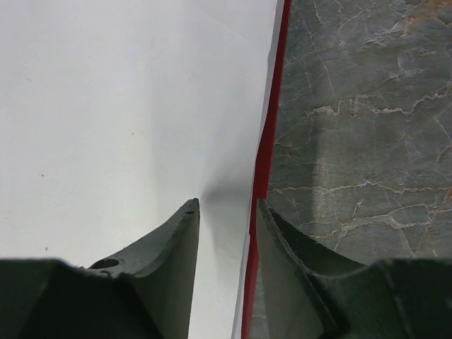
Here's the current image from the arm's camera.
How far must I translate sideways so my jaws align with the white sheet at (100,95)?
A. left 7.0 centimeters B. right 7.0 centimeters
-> A.
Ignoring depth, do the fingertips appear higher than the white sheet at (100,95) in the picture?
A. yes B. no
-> B.
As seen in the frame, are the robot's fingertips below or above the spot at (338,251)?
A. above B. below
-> A.
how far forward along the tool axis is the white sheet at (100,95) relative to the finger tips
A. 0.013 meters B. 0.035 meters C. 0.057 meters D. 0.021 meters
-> C.
